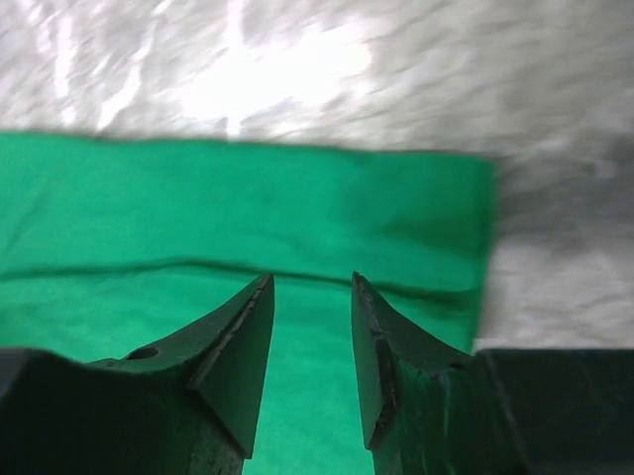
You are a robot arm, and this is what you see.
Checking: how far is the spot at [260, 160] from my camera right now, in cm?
18.3 cm

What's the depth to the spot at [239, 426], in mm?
94 mm

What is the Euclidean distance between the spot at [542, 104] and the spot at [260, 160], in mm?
119 mm

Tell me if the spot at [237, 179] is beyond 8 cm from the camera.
yes

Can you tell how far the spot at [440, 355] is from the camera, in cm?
7.4 cm

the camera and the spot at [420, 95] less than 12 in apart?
yes

